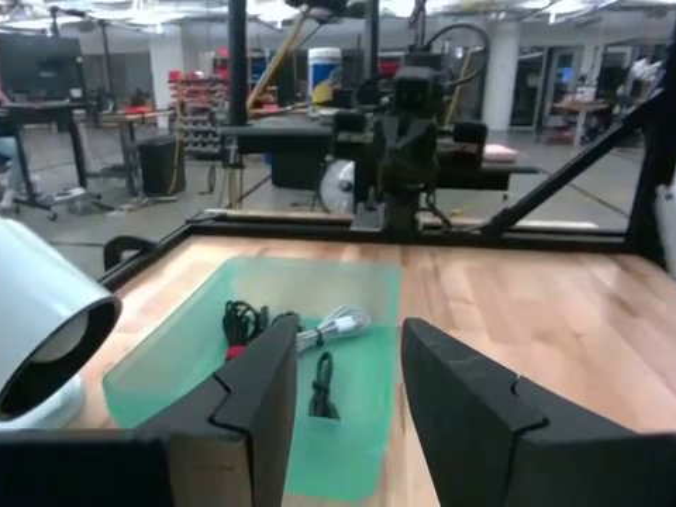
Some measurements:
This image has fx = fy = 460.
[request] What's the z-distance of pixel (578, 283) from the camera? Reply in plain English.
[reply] Its depth is about 46.7 cm.
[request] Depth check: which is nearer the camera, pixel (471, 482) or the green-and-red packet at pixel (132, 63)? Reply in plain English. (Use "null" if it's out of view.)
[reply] null
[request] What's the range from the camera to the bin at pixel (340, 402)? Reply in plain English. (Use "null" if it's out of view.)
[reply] It's about 31.4 cm away.
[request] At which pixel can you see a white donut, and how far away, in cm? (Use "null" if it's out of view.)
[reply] null
